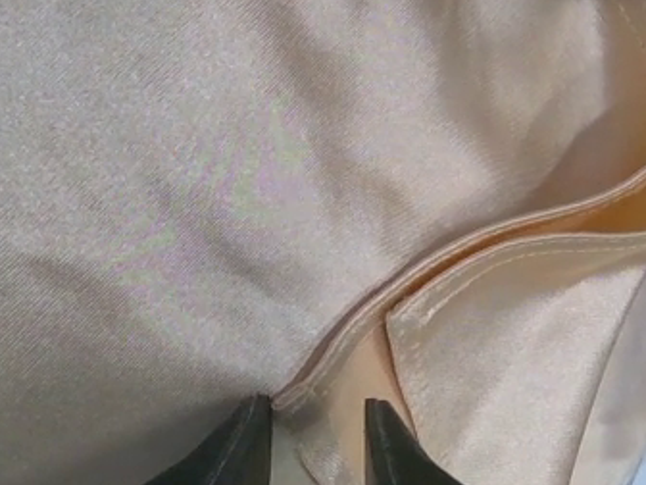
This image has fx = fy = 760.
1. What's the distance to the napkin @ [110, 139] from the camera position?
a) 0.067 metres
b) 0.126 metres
b
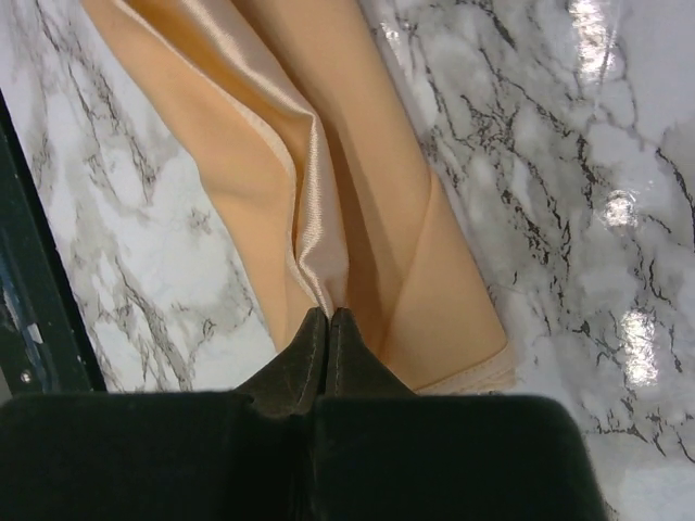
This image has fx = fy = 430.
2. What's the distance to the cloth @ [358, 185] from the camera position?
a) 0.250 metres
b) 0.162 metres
b
